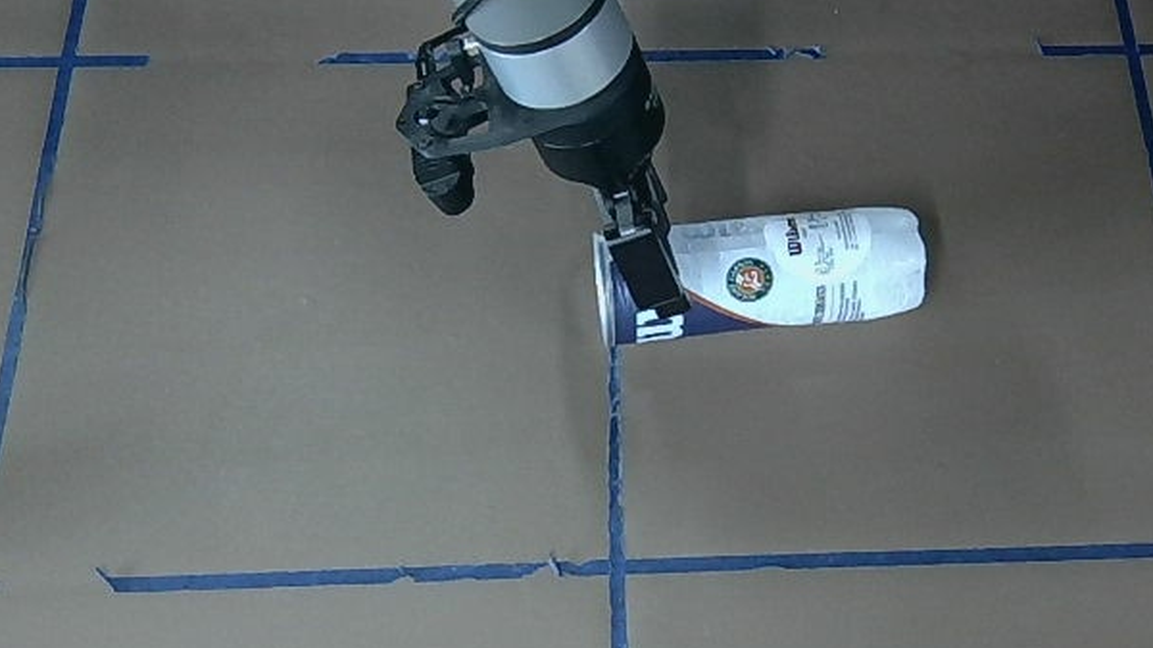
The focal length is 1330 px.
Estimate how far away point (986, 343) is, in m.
0.913
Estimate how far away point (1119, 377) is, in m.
0.906
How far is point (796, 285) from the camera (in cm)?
85.1
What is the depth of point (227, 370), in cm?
87.8
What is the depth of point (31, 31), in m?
0.975
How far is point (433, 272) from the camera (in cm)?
91.4
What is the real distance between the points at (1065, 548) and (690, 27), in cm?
47.8
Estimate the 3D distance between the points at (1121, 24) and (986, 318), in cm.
28.9
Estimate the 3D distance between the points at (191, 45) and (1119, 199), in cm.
68.9
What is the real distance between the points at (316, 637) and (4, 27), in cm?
53.2
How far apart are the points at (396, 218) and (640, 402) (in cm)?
22.2
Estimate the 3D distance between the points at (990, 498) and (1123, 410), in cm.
11.2
